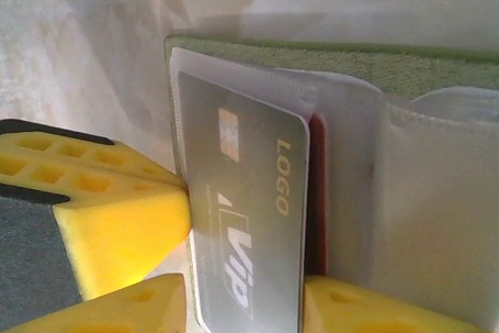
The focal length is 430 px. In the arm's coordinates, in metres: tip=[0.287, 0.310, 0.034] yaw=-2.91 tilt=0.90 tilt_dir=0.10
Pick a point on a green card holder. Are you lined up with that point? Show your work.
Green card holder: at (383, 62)
Where the gripper would land if lowered straight down: (272, 278)
Offset right in the image: about 0.014 m
Offset up in the image: about 0.050 m
Image right, in the arm's axes = (cos(yaw), sin(yaw)) = (cos(-2.91), sin(-2.91)) = (-0.973, -0.230)
Image up, in the arm's axes = (-sin(yaw), cos(yaw)) = (0.230, -0.973)
Move = offset right * image right + offset up * image up = 0.014 * (-0.973, -0.230) + 0.050 * (0.230, -0.973) = (-0.002, -0.052) m
Goal = tip + move = (0.287, 0.310) + (-0.002, -0.052) = (0.285, 0.258) m
Length of the move = sqrt((-0.002)^2 + (-0.052)^2) = 0.052 m
Lined up (within 0.02 m)? 0.052 >= 0.02, so no
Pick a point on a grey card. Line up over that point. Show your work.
Grey card: at (246, 193)
Where the gripper would land if lowered straight down: (272, 278)
Offset right in the image: about -0.012 m
Offset up in the image: about 0.015 m
Image right, in the arm's axes = (cos(yaw), sin(yaw)) = (cos(-2.91), sin(-2.91)) = (-0.973, -0.230)
Image up, in the arm's axes = (-sin(yaw), cos(yaw)) = (0.230, -0.973)
Move = offset right * image right + offset up * image up = -0.012 * (-0.973, -0.230) + 0.015 * (0.230, -0.973) = (0.015, -0.012) m
Goal = tip + move = (0.287, 0.310) + (0.015, -0.012) = (0.302, 0.298) m
Length of the move = sqrt(0.015^2 + (-0.012)^2) = 0.019 m
Lined up before the move (within 0.02 m)? 0.019 < 0.02, so yes
